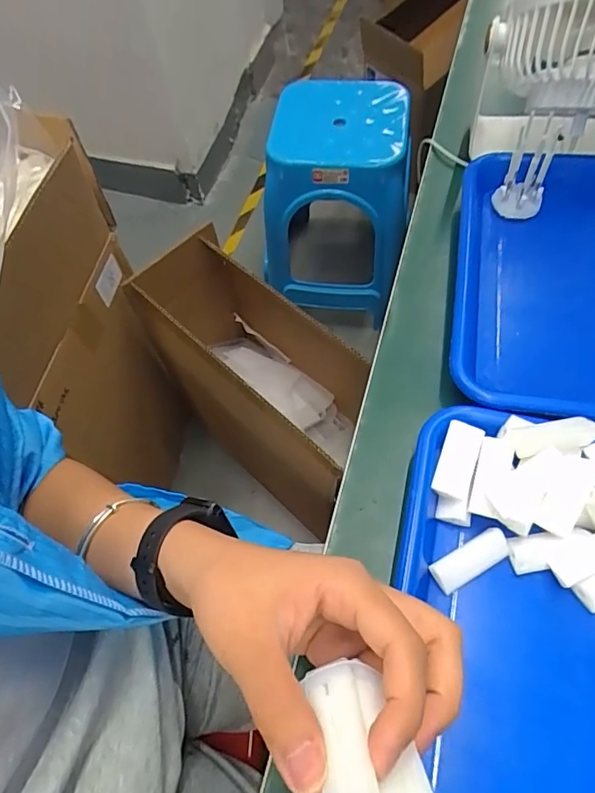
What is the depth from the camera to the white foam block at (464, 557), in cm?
29.0
